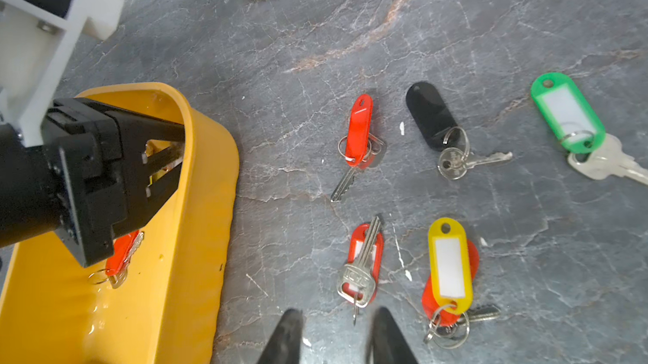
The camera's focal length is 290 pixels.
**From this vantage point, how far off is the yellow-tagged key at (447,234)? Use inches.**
6.9 in.

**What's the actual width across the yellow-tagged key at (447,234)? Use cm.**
2.1 cm.

